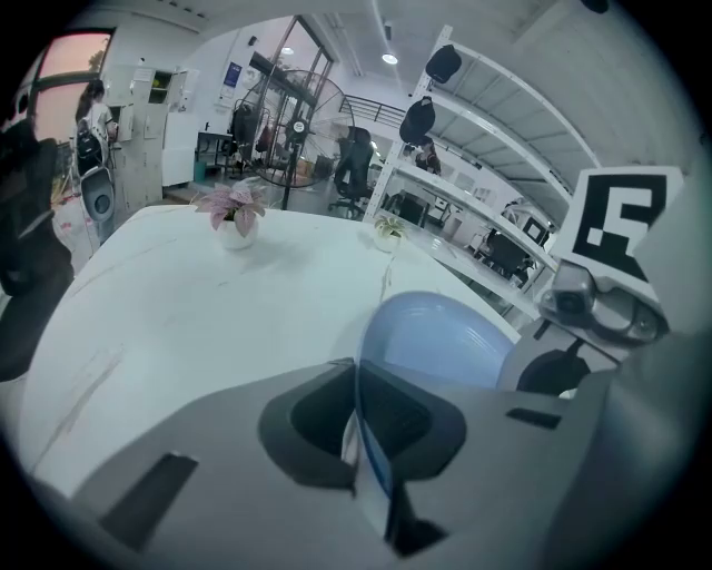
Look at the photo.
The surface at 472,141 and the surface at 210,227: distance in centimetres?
146.7

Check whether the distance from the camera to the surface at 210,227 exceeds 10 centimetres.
Yes.

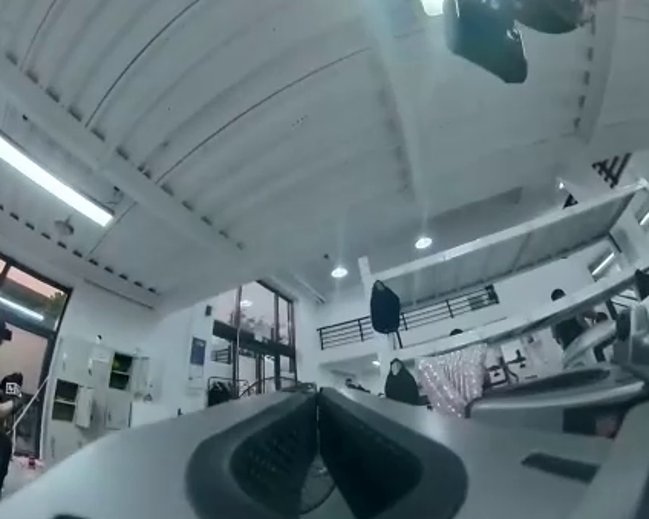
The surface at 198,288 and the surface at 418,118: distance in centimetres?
292.5

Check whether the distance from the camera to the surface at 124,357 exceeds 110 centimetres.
Yes.

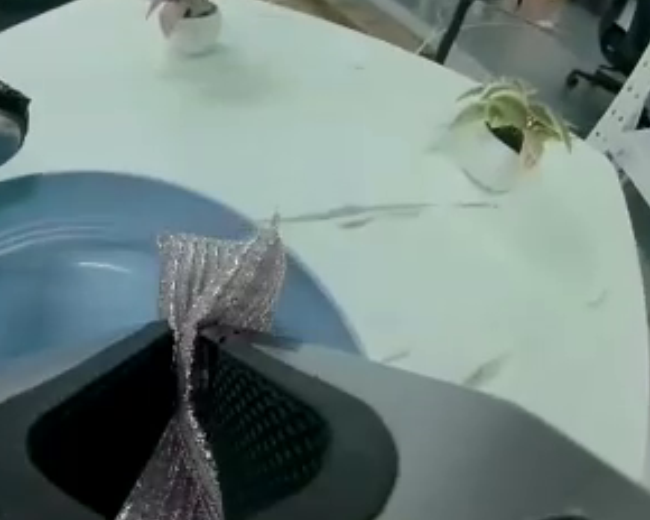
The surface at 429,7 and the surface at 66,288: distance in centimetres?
251.0

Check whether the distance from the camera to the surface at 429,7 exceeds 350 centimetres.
No.

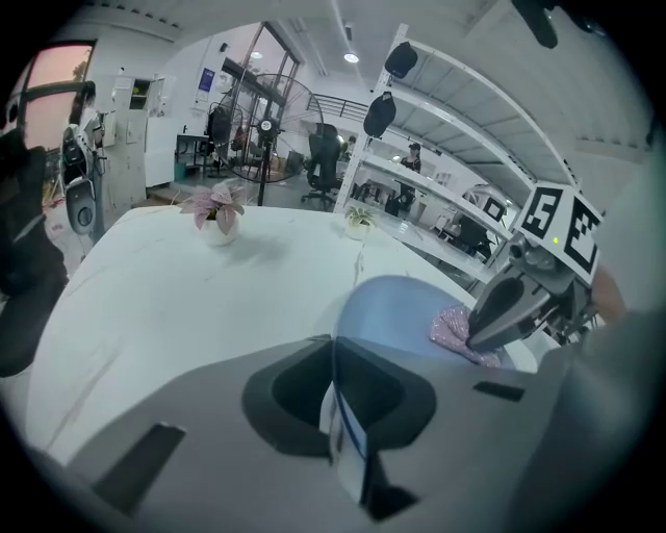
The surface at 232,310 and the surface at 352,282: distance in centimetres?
15.9

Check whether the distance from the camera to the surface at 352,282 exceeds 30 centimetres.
No.

